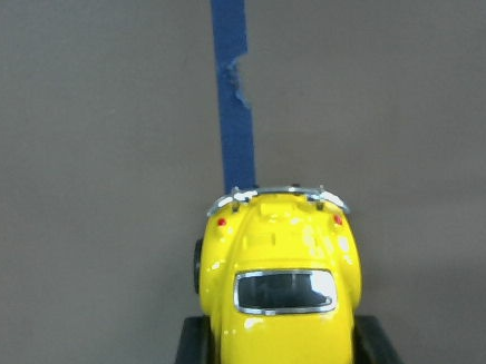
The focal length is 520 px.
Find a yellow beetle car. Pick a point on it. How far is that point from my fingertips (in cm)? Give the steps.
Where the fingertips would meet: pixel (281, 350), depth ≈ 16.0 cm
Yellow beetle car: pixel (278, 266), depth ≈ 13.3 cm
Forward = object depth − fingertip depth = 13.3 − 16.0 = -2.7 cm
Right of the fingertips ≈ -0.3 cm
Down from the fingertips ≈ -3.2 cm
Total distance = √(forward² + right² + down²) = √((-2.7)² + (-0.3)² + (-3.2)²) = 4.2 cm
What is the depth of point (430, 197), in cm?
16.3
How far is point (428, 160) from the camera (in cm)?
16.2
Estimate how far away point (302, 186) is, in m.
0.163
